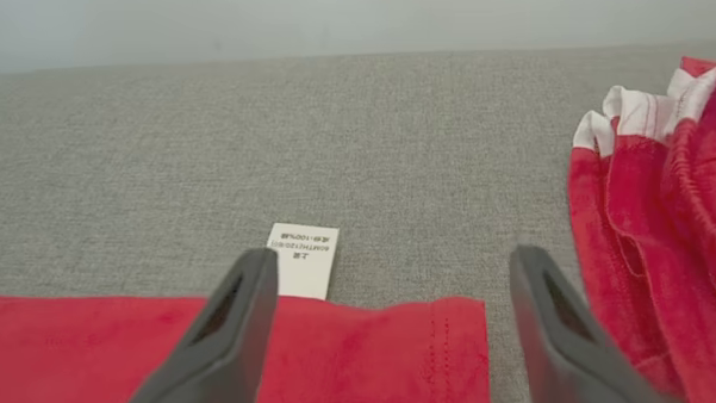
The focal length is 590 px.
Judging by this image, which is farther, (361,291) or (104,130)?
(104,130)

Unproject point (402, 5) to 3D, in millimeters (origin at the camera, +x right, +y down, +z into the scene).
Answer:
(36, -159, 476)

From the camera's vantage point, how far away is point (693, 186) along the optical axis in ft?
0.598

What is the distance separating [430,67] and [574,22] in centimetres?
19.8

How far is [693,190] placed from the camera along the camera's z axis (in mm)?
180

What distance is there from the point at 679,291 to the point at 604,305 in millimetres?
25

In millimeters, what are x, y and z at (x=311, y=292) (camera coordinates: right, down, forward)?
(-16, 32, 207)

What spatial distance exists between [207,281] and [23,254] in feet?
0.265

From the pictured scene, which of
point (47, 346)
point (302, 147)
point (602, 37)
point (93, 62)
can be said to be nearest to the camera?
point (47, 346)

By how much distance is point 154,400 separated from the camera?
0.255 feet

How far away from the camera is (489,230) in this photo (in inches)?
8.90

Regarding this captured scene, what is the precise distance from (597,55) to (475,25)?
160 millimetres

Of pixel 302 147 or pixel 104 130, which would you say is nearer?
pixel 302 147

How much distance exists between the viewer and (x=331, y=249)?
0.219 meters

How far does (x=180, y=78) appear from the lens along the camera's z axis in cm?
35.7

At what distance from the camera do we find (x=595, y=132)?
23.4 centimetres

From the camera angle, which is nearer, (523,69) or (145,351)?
(145,351)

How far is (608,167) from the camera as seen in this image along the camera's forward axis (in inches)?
9.07

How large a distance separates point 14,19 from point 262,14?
21.8cm

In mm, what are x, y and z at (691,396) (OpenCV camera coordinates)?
(90, 53, 151)

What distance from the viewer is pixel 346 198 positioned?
248 mm

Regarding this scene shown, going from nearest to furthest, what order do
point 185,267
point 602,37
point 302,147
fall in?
point 185,267 < point 302,147 < point 602,37

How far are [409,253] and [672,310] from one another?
9.3 cm
